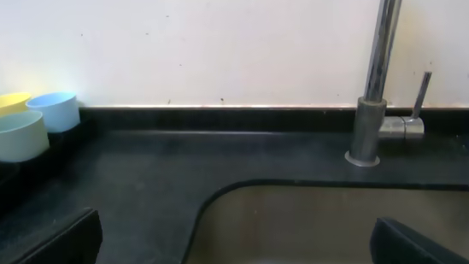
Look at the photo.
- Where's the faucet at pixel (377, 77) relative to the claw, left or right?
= right
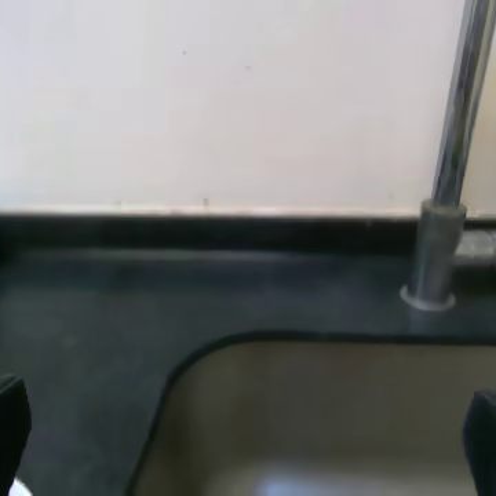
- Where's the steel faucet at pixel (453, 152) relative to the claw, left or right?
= right
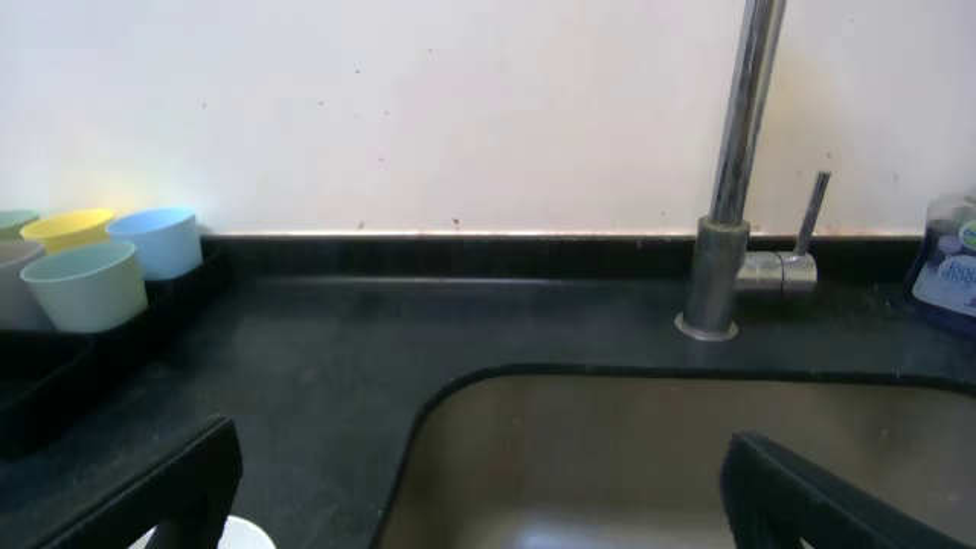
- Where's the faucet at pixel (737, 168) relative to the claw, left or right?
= right
